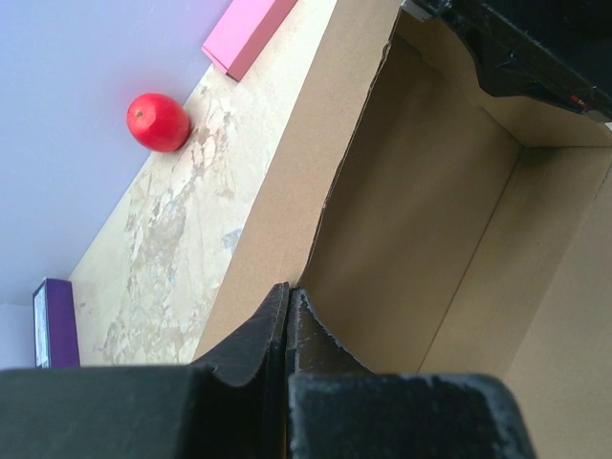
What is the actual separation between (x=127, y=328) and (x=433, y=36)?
0.508m

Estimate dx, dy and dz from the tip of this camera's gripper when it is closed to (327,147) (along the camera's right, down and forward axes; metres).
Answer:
(0.014, -0.059, 0.005)

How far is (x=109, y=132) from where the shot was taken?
52.3 cm

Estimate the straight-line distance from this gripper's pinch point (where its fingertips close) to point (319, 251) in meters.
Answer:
0.061

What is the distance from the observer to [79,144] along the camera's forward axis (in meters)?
0.512

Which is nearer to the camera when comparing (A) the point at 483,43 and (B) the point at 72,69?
(A) the point at 483,43

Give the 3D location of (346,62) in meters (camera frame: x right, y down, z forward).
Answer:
(0.015, -0.074, 0.161)

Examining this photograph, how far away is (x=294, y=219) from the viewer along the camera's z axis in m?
0.155

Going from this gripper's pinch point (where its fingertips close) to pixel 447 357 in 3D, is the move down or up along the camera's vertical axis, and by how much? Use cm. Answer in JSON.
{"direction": "down", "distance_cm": 6.5}

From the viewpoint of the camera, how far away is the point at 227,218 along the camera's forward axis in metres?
0.447

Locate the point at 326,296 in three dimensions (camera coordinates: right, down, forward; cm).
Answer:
(0.8, 3.7, 21.6)

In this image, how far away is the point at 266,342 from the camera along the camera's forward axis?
0.289 feet

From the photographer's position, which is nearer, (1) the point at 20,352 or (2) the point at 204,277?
(2) the point at 204,277

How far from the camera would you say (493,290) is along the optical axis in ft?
0.848

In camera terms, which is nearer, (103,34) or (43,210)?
(103,34)

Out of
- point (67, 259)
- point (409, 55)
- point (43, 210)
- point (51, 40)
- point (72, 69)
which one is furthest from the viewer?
point (67, 259)

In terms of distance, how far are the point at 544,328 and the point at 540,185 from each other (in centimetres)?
9.6

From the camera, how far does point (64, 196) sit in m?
0.547

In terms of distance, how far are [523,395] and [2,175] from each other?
0.622m

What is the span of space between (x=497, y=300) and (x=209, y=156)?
0.382 m

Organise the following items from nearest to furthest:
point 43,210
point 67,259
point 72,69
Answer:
point 72,69 → point 43,210 → point 67,259

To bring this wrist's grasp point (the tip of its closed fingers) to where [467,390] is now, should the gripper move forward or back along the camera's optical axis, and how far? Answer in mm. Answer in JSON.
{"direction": "back", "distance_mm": 116}

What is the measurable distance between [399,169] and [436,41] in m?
0.070

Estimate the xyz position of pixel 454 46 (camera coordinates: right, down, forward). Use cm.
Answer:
(7.5, -9.8, 19.4)

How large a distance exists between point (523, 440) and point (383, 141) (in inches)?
7.74

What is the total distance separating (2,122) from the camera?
1.467 feet

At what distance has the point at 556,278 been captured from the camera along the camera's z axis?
236 mm
